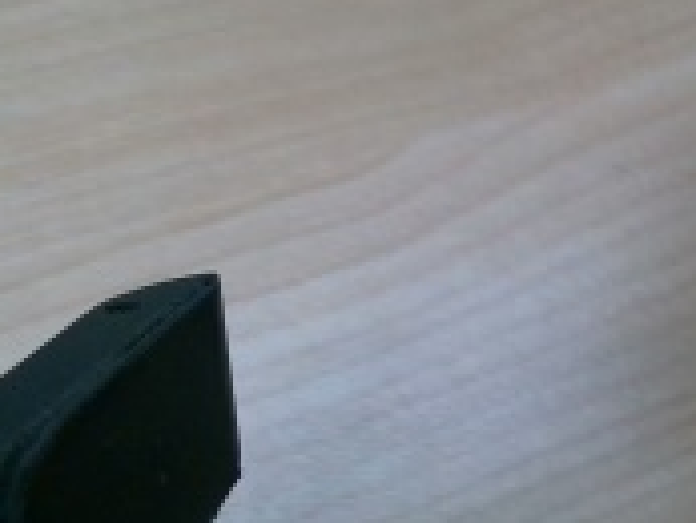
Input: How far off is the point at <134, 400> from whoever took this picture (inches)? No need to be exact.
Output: 3 inches
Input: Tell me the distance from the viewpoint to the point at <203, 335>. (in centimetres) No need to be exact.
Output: 9 centimetres
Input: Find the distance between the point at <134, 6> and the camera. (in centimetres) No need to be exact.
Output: 20 centimetres
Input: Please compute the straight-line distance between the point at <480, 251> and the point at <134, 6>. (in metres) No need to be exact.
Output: 0.10 metres
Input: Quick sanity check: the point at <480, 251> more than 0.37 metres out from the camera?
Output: No
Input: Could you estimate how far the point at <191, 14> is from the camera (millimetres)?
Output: 200 millimetres
